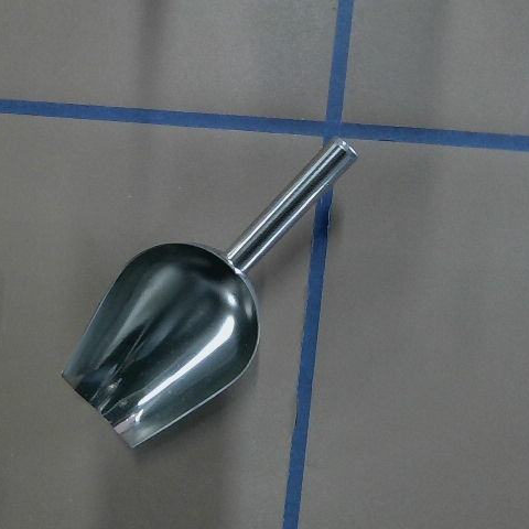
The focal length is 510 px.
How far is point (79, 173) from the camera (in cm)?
35.8
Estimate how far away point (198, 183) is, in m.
0.348
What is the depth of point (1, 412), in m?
0.366
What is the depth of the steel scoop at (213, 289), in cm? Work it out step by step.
Physical span ≈ 23.3 cm
Endpoints: (95, 406), (354, 151)
Apparent span = √((354 − 95)² + (406 − 151)²) = 363 px
Distance = focal length × physical span / apparent span = 510 × 23.3 / 363 = 32.7 cm
